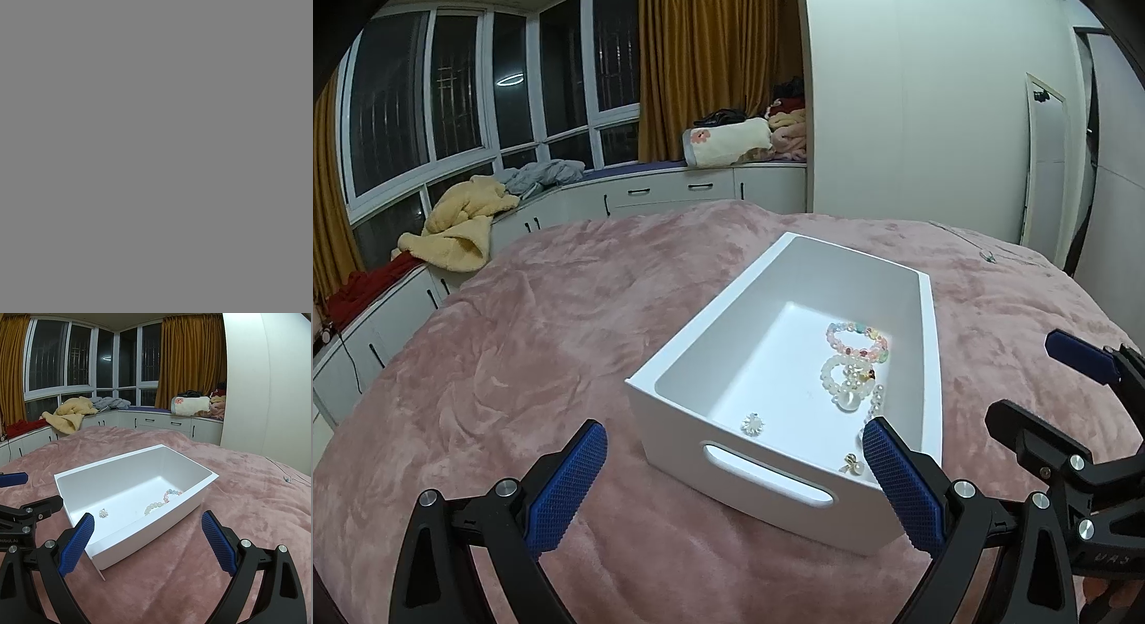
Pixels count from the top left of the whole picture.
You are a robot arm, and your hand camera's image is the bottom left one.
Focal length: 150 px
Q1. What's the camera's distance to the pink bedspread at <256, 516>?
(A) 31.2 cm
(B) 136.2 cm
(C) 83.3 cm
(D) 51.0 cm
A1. A

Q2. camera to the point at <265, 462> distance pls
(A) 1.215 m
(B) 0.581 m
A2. B

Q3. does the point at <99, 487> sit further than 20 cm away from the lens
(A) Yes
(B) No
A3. A

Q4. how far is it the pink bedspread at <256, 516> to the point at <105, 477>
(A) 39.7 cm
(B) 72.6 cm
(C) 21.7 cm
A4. A

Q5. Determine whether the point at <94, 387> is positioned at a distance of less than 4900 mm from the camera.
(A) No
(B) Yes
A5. B

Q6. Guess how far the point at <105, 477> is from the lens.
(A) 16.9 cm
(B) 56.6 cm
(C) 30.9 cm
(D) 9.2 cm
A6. C

